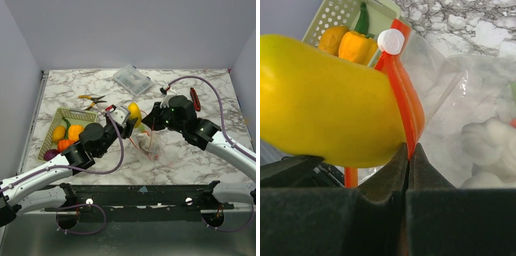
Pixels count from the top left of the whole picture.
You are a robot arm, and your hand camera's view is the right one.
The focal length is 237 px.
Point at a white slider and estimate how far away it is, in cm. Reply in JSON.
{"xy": [390, 42], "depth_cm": 14.0}
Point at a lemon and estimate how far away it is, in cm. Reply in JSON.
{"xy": [312, 97], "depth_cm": 10.1}
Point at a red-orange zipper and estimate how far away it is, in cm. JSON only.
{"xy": [408, 100], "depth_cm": 13.3}
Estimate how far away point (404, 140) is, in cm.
14.0
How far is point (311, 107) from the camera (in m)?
0.102
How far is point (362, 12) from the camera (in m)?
0.519
